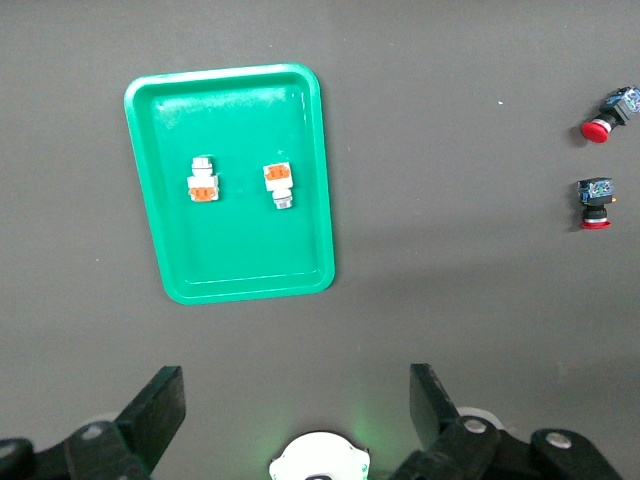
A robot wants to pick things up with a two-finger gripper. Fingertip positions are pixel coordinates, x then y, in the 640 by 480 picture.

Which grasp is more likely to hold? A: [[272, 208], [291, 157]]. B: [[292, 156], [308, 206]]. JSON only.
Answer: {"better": "A", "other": "slips"}

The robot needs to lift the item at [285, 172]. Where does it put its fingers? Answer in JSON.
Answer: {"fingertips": [[262, 188], [300, 181]]}

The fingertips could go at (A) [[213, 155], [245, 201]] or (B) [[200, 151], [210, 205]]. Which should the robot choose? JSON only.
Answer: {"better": "B", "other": "slips"}

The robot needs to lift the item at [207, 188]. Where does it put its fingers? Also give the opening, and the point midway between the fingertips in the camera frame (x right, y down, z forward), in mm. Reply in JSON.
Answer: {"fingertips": [[184, 180], [224, 177]], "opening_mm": 60, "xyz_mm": [-174, -96, 570]}

